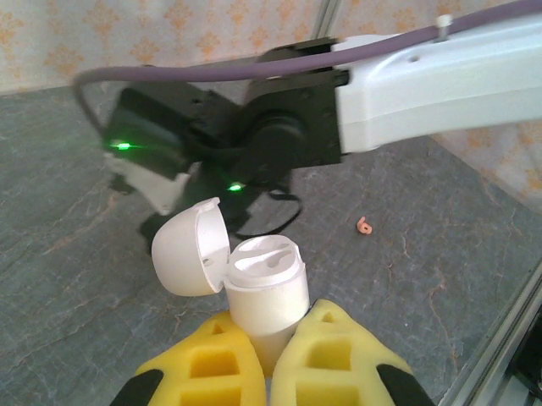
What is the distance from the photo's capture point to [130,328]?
340 mm

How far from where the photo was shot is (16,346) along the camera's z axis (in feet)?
1.01

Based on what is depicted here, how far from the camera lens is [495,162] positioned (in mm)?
708

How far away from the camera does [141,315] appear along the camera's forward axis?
35.1 centimetres

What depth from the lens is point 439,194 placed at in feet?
2.00

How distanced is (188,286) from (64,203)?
412mm

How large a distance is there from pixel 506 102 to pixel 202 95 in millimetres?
191

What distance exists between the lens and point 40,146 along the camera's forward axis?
469mm

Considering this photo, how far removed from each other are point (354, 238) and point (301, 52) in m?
0.33

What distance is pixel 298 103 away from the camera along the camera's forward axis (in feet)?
0.62

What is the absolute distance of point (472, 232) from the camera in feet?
1.84

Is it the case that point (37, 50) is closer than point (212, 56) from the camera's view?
Yes

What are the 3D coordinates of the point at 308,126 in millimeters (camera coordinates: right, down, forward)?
(25, -46, 198)

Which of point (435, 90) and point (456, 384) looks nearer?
point (435, 90)

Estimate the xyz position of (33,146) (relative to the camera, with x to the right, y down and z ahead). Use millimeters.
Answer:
(-330, -81, 466)

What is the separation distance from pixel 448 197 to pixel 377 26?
458 millimetres

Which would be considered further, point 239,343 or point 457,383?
point 457,383

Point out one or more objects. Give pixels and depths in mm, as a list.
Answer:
- coral-pink earbud [365,226]: 497 mm
- white charging case [267,292]: 74 mm
